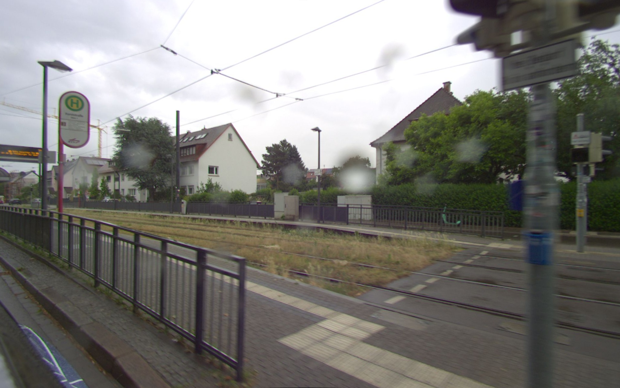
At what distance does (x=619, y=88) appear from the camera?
5.63 ft

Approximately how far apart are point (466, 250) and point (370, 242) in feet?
9.91

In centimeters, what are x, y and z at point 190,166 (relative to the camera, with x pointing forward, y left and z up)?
(4554, 1624, 361)

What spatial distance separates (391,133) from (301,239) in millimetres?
24747

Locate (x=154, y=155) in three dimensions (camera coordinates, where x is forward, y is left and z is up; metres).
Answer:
(42.37, 19.84, 4.84)

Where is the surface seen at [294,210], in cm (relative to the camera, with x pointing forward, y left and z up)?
(1665, 52, -91)

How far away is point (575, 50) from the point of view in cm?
182

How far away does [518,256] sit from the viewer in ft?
27.5

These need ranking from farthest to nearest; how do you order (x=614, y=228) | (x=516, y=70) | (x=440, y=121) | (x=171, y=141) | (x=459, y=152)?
(x=171, y=141) → (x=440, y=121) → (x=459, y=152) → (x=614, y=228) → (x=516, y=70)

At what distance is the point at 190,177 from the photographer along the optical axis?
4548cm

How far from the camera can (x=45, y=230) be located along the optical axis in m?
6.88

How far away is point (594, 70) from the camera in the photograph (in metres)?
1.78

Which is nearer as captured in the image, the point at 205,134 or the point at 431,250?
the point at 431,250

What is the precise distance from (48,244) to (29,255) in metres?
1.22

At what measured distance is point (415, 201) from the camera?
61.6 ft

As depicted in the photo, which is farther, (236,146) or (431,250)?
(236,146)

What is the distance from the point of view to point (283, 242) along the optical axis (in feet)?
36.2

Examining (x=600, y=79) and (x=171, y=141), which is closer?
(x=600, y=79)

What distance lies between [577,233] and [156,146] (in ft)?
139

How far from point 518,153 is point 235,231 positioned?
14.3m

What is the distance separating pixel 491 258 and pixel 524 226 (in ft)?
30.9

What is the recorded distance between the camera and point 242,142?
49864mm

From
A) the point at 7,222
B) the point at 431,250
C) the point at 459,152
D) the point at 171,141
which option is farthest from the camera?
the point at 171,141
